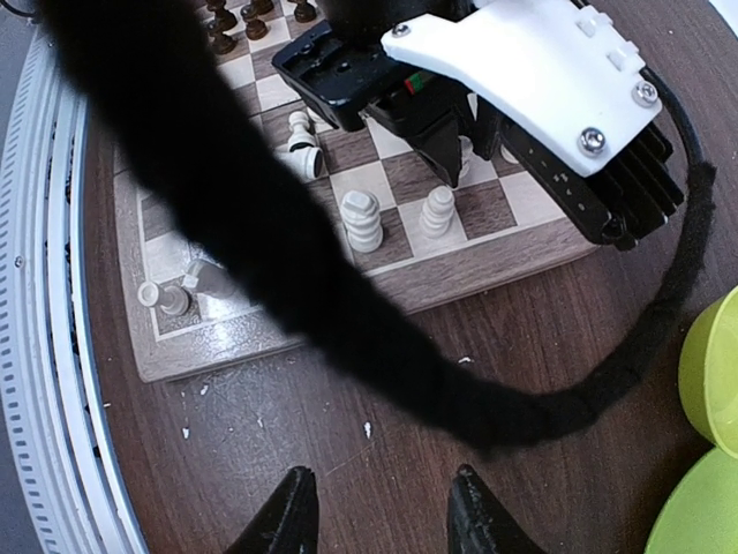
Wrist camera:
How much up or down, in end-effector terms, separates the jaws' aim from the board located at (511, 233) (centimetres)? Return JSON. Positive means down.
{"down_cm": -2.5}
how far ahead along the gripper direction is the white pawn located at (360, 207)
(Unit: centimetres) Return JSON.
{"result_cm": 9.0}
Is the gap between the fingertips and the green bowl located at (708, 364) smaller than 40 cm? Return JSON.
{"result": true}
Tell me whether the board located at (511, 233) is left or right of the end effector. Return JSON.
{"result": "right"}
